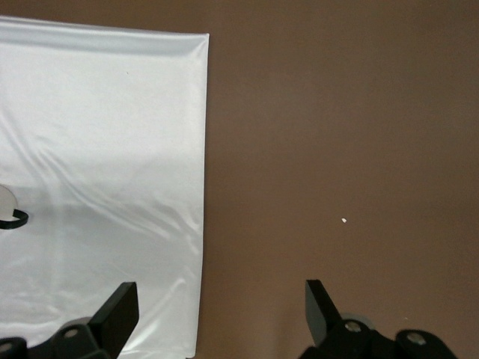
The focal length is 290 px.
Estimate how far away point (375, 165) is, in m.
0.605
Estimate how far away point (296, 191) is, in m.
0.602
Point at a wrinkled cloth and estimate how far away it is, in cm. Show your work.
Position in the image: (103, 104)
Opposite edges: (6, 186), (203, 191)
Size in the image = sqrt((203 - 6)^2 + (191 - 186)^2) = 197 px
Real size: about 38.0 cm
Depth = focal length * real size / size in the image = 290 * 38.0 / 197 = 55.9 cm
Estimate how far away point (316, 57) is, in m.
0.560
